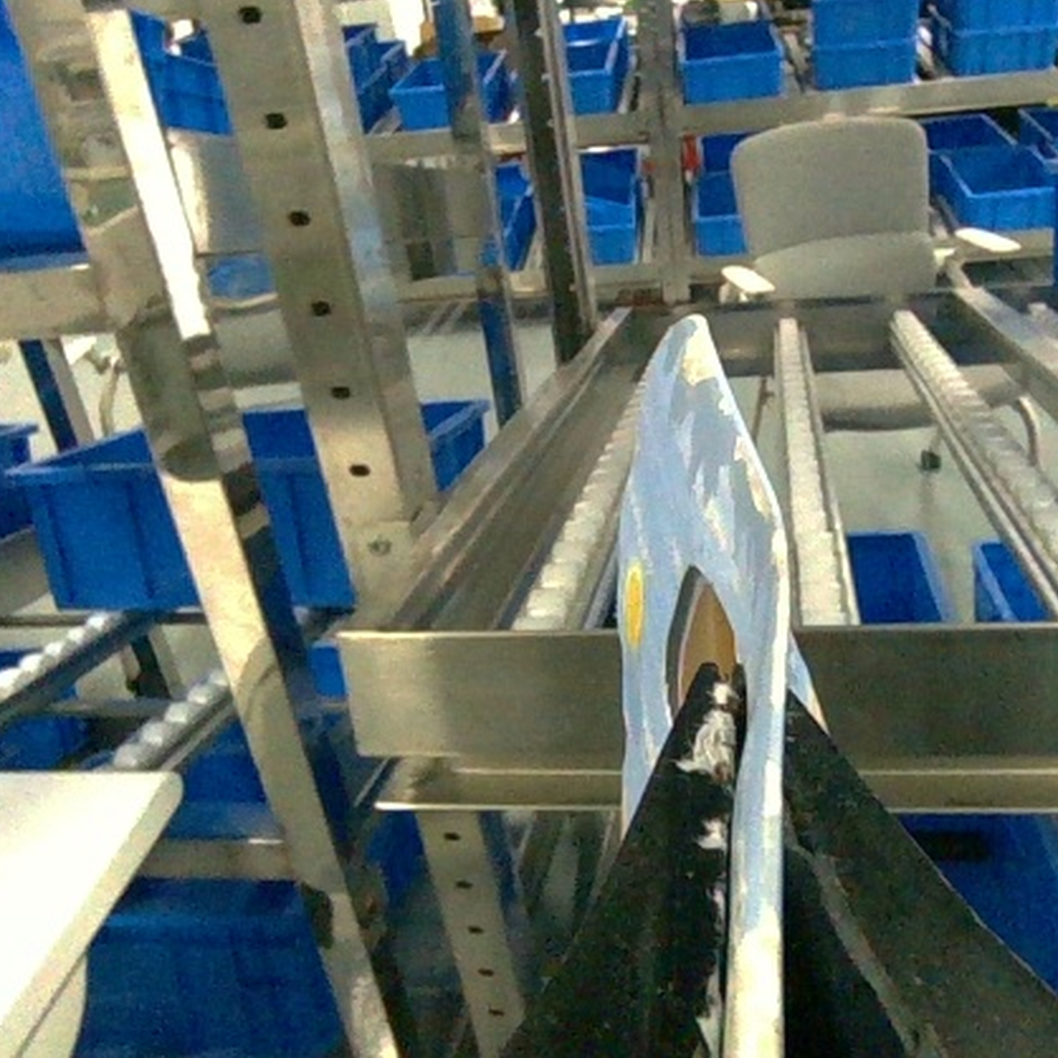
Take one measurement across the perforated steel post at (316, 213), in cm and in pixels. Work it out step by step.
Physical span ≈ 6.8 cm
Edges: (262, 226), (378, 199)
Span in the image = √((378 − 262)² + (226 − 199)²) = 119 px
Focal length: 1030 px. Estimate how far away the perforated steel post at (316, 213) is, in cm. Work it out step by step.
Distance from the camera = focal length × physical span / span in the image = 1030 × 6.8 / 119 = 58.9 cm
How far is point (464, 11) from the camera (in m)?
1.09
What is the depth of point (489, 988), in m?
0.81
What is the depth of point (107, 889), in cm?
61.8
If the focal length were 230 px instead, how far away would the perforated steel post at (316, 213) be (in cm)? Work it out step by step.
Distance from the camera = focal length × physical span / span in the image = 230 × 6.8 / 119 = 13.1 cm
